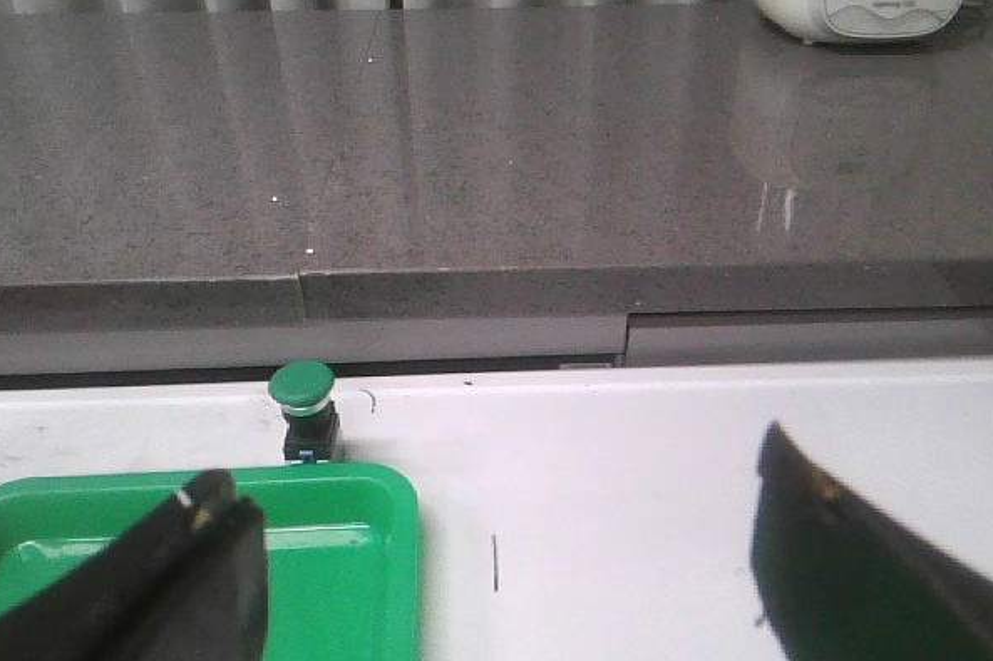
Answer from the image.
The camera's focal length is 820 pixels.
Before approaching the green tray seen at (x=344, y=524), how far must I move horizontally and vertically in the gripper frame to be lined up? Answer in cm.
8.9 left / 22.7 down
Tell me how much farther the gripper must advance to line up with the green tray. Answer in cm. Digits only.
31.3
